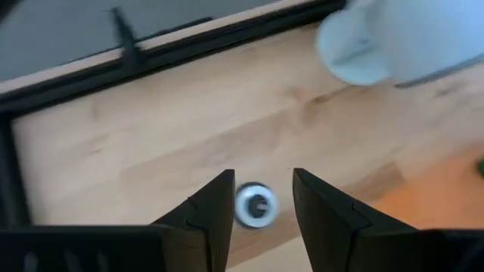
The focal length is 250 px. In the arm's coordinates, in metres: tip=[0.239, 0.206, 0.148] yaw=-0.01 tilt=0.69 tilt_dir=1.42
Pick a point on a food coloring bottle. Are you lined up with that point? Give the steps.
Food coloring bottle: pixel (254, 205)
Spot straight below the gripper: (249, 195)
Offset right in the picture ≈ 0.003 m
Offset up in the picture ≈ -0.006 m
Picture right, in the arm's axes = (cos(yaw), sin(yaw)) = (cos(-0.01), sin(-0.01)) = (1.000, -0.010)
Picture up, in the arm's axes = (-sin(yaw), cos(yaw)) = (0.010, 1.000)
Move = offset right × picture right + offset up × picture up = 0.003 × (1.000, -0.010) + (-0.006) × (0.010, 1.000) = (0.003, -0.006) m
Target = tip + move = (0.239, 0.206) + (0.003, -0.006) = (0.242, 0.200) m
Distance to move = √(0.003² + (-0.006)²) = 0.007 m
Lined up (within 0.02 m)? 0.007 < 0.02, so yes
